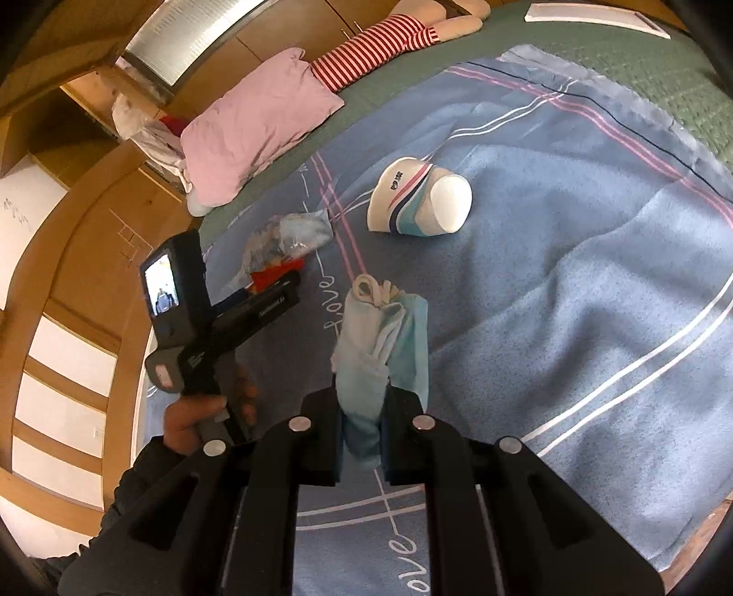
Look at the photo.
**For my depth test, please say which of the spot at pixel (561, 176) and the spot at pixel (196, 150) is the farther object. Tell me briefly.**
It's the spot at pixel (196, 150).

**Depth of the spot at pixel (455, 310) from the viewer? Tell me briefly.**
I'd say 7.7 inches.

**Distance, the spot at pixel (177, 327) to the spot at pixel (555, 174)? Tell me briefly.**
About 12.9 inches, straight-line.

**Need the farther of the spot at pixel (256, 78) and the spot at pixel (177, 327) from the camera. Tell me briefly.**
The spot at pixel (256, 78) sits farther back.

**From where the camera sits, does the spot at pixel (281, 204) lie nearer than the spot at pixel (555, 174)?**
No

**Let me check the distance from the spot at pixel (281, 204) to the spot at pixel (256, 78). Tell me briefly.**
That's roughly 23.2 inches.

